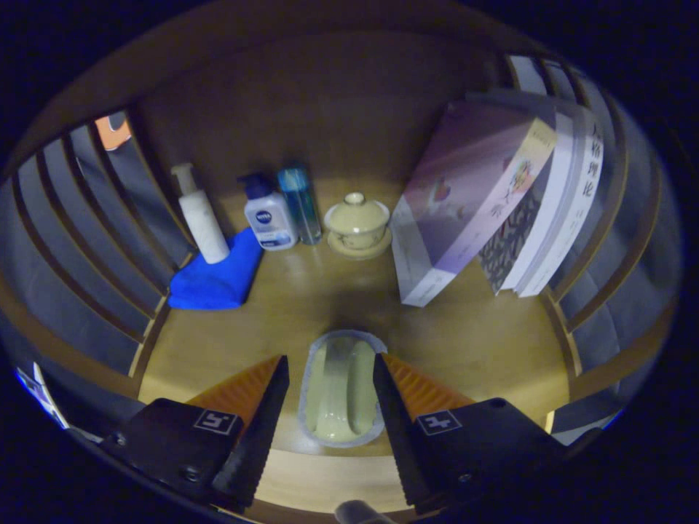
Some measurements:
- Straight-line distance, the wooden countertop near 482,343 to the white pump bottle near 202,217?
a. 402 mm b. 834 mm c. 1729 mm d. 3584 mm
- a
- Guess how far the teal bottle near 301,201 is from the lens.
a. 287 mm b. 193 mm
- a
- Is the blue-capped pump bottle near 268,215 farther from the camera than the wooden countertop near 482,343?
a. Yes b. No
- a
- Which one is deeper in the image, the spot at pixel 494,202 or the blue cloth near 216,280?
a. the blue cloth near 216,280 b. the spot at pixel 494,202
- a
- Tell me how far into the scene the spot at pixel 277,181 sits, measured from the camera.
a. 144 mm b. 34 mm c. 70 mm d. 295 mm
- d
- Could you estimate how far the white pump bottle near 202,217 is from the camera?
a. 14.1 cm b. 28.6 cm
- b
